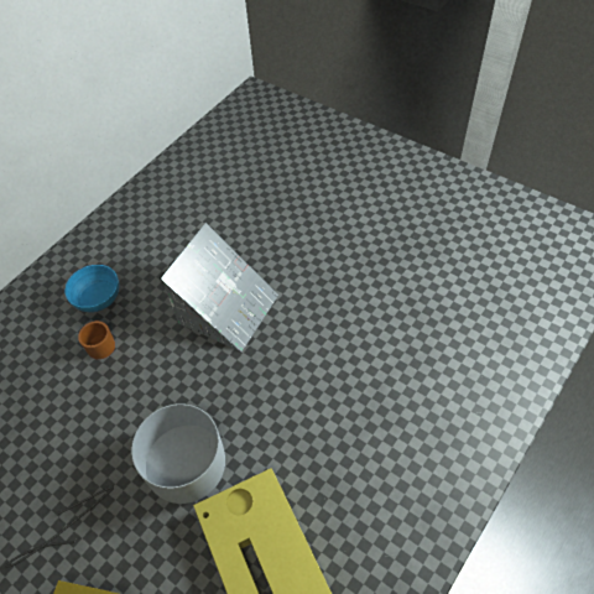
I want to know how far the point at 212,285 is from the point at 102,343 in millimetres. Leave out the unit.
201
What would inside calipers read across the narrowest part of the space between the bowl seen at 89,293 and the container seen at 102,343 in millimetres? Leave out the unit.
32
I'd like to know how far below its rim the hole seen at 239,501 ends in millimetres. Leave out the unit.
9
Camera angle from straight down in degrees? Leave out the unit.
35
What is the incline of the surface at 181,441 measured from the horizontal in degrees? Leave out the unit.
0
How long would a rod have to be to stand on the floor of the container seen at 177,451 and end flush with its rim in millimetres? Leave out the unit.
69
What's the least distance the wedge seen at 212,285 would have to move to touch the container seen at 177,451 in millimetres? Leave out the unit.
142
